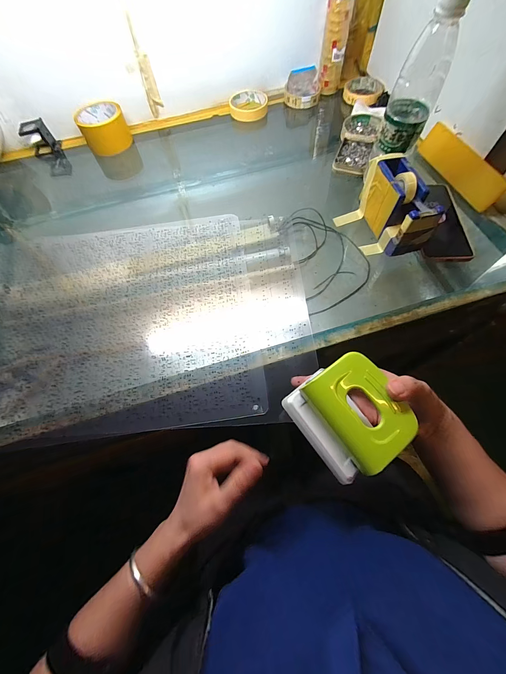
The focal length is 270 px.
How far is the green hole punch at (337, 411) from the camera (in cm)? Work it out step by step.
Edge pixels: (317, 370), (389, 465)
Actual span ≈ 11.3 cm
Span in the image = √((389 − 317)² + (465 − 370)²) = 119 px
Distance = focal length × actual span / span in the image = 270 × 11.3 / 119 = 25.6 cm
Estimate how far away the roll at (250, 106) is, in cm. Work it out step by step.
Edge pixels: (229, 106), (268, 106)
Actual span ≈ 9.1 cm
Span in the image = 268 − 229 = 39 px
Distance = focal length × actual span / span in the image = 270 × 9.1 / 39 = 63.0 cm
